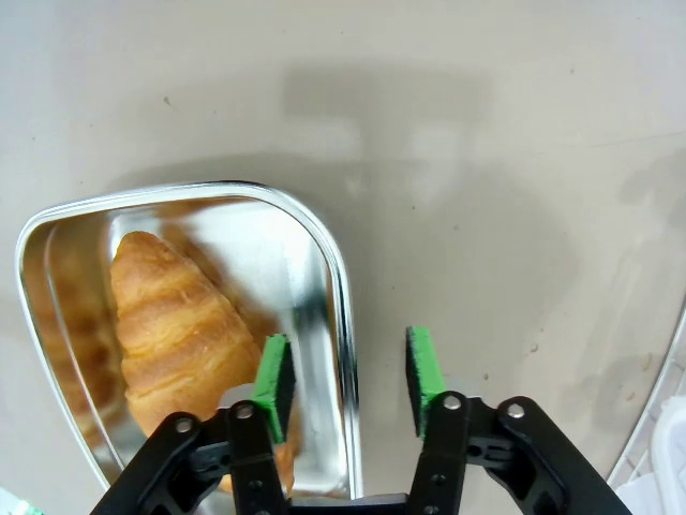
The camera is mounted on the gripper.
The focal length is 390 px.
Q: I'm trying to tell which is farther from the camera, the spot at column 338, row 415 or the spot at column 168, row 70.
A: the spot at column 338, row 415
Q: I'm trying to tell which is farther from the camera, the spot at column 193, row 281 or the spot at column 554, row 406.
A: the spot at column 554, row 406
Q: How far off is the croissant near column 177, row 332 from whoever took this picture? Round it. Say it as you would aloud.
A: fourteen centimetres
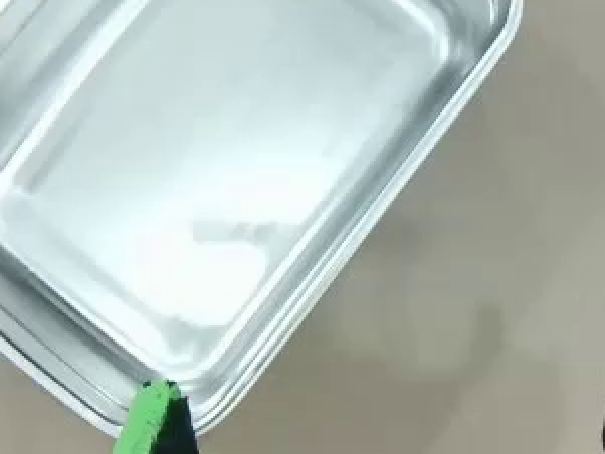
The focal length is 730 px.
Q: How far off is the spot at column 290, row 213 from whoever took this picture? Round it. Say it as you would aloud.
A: twenty-five centimetres
